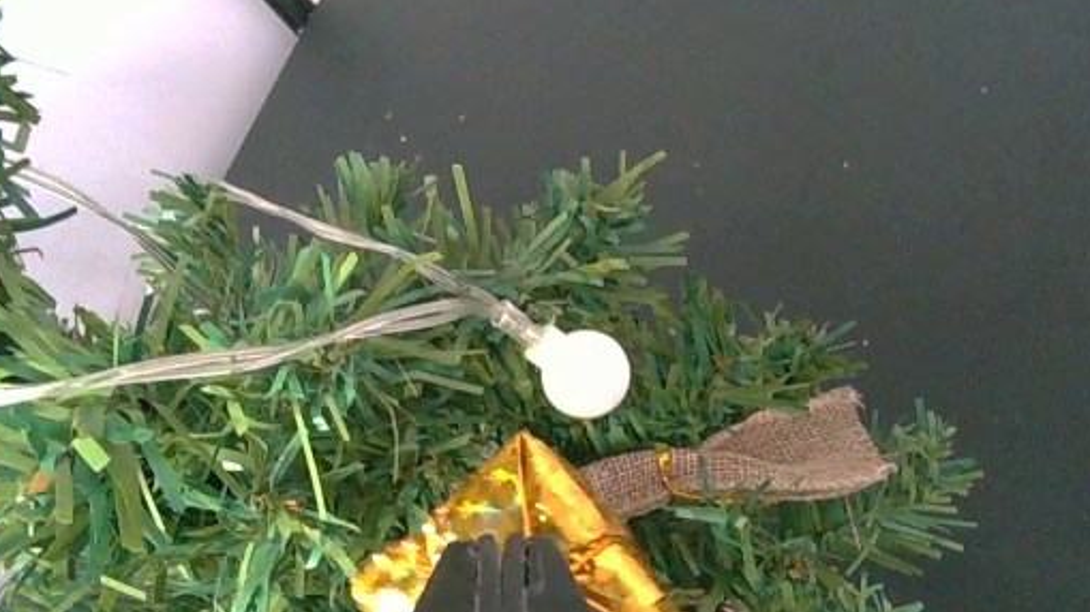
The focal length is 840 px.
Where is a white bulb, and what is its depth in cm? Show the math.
Position in the image: (585, 371)
Endpoints: (564, 331), (605, 414)
Size in pixels = √((605 - 564)² + (414 - 331)²) = 93 px
Real size ≈ 1.6 cm
Distance from the camera = focal length × real size / size in pixels = 840 × 1.6 / 93 = 14.5 cm
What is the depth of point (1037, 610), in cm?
34.3
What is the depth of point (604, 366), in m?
0.142
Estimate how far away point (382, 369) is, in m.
0.132
